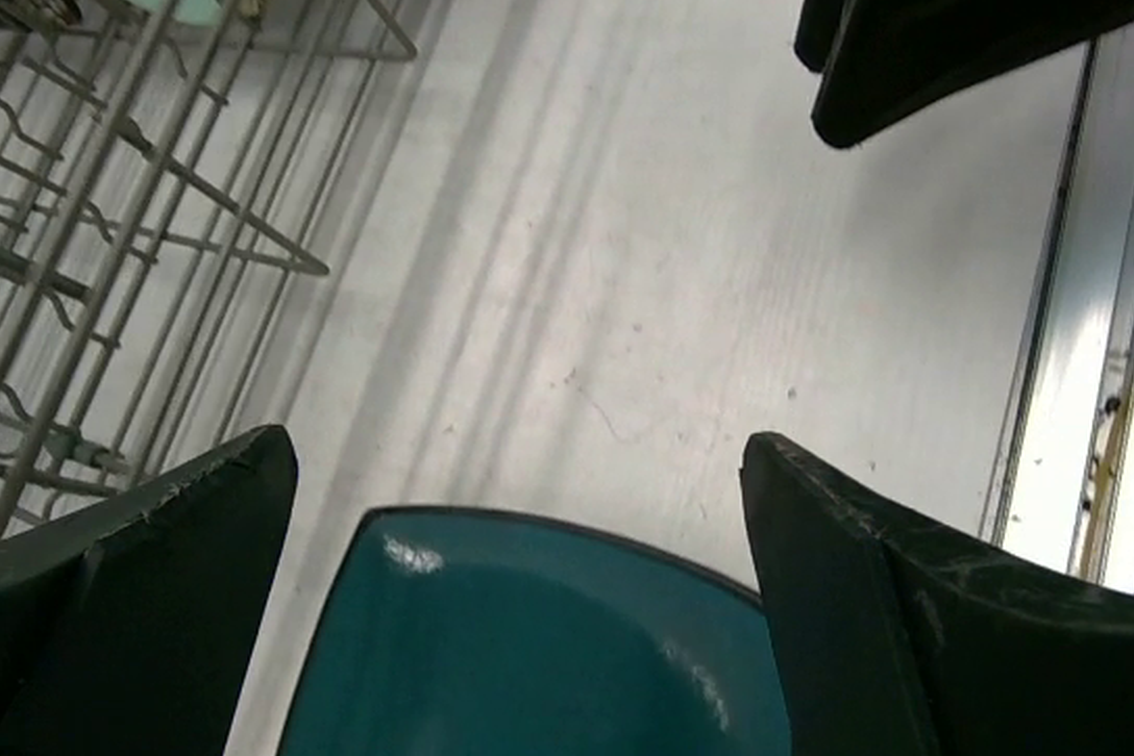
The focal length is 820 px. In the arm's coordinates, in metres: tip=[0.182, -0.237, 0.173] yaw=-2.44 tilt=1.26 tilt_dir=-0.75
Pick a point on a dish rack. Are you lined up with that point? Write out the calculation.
Dish rack: at (92, 303)
Going straight down, the gripper lands at: (689, 553)
Gap right in the picture ≈ -0.158 m
Gap up in the picture ≈ 0.068 m
Picture right, in the arm's axes = (cos(yaw), sin(yaw)) = (cos(-2.44), sin(-2.44)) = (-0.764, -0.645)
Picture up, in the arm's axes = (-sin(yaw), cos(yaw)) = (0.645, -0.764)
Move = gap right × picture right + gap up × picture up = -0.158 × (-0.764, -0.645) + 0.068 × (0.645, -0.764) = (0.165, 0.050) m
Goal = tip + move = (0.182, -0.237) + (0.165, 0.050) = (0.347, -0.187) m
Distance to move = √(0.165² + 0.050²) = 0.172 m
Lined up (within 0.02 m)? 0.172 ≥ 0.02, so no
